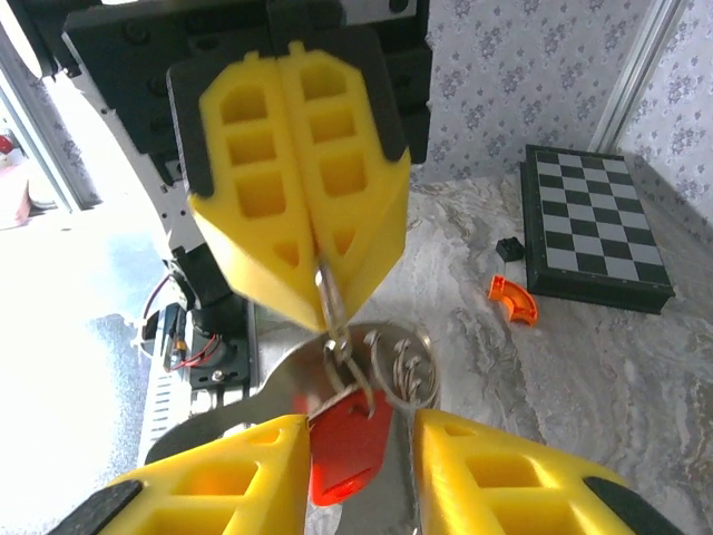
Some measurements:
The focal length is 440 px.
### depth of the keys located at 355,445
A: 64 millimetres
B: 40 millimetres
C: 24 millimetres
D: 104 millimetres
D

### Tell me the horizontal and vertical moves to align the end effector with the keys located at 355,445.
Left 2 millimetres, down 11 millimetres

